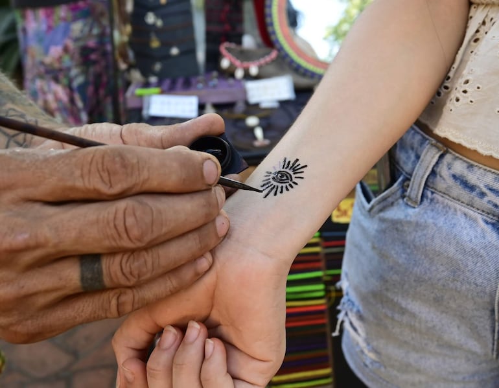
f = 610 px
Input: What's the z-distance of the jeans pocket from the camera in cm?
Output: approximately 50.5 cm
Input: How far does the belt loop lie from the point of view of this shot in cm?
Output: approximately 47.1 cm
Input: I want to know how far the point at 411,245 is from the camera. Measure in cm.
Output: approximately 48.5 cm
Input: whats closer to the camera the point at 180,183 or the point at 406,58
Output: the point at 180,183
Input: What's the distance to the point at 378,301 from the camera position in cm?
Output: approximately 52.5 cm
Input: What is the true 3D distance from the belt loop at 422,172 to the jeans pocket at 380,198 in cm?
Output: approximately 4.7 cm
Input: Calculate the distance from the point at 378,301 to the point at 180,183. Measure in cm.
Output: approximately 22.8 cm
